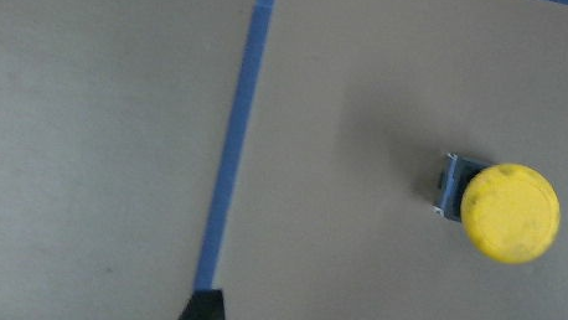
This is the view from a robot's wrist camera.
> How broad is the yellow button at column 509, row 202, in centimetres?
3.6 cm
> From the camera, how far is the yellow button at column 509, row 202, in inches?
8.5 in
